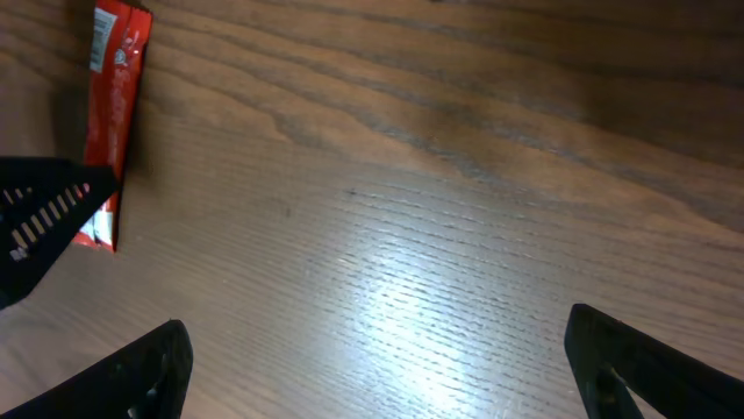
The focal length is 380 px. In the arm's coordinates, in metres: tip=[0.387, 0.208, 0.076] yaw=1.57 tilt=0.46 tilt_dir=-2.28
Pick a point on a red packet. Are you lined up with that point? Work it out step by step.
Red packet: pixel (122, 22)
Spot straight below the gripper: (434, 261)
Error right in the picture ≈ -0.172 m
Error up in the picture ≈ 0.120 m
Picture right, in the arm's axes = (cos(yaw), sin(yaw)) = (cos(1.57), sin(1.57)) = (0.001, 1.000)
Picture up, in the arm's axes = (-sin(yaw), cos(yaw)) = (-1.000, 0.001)
Move = error right × picture right + error up × picture up = -0.172 × (0.001, 1.000) + 0.120 × (-1.000, 0.001) = (-0.120, -0.172) m
New position = tip + move = (0.387, 0.208) + (-0.120, -0.172) = (0.267, 0.036) m
Length of the move = √((-0.120)² + (-0.172)²) = 0.210 m
Lined up (within 0.02 m)? 0.210 ≥ 0.02, so no
